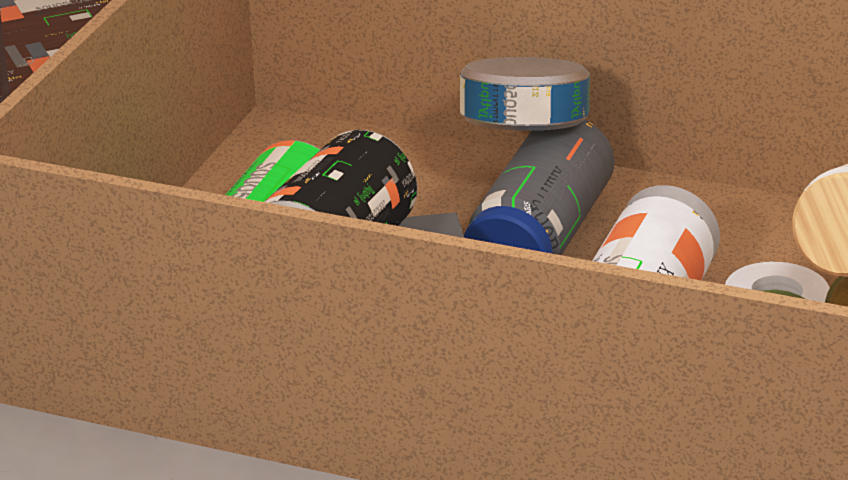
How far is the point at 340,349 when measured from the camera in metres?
1.474

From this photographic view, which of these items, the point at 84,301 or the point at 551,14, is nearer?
the point at 84,301

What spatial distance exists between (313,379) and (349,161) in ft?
0.464

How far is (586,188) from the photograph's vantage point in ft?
5.606

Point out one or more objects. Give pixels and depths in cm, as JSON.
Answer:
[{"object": "jar", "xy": [545, 190], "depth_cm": 167.4}]

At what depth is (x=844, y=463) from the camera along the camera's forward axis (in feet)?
4.555

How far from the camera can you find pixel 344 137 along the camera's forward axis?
1590 mm

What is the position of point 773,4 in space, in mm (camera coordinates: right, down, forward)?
(227, -153, 1710)

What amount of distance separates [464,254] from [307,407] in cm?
15.6

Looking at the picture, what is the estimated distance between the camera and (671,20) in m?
1.744

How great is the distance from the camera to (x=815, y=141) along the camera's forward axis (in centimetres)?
175.0

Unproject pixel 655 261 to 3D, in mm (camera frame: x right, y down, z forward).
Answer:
(140, 13, 1592)

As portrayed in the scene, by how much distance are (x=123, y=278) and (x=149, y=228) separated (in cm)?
4.2

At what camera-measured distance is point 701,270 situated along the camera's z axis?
5.362ft

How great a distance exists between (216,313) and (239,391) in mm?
52

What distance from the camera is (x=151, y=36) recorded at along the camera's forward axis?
1.718 metres

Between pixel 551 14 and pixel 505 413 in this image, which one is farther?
pixel 551 14

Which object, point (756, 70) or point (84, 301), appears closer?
point (84, 301)
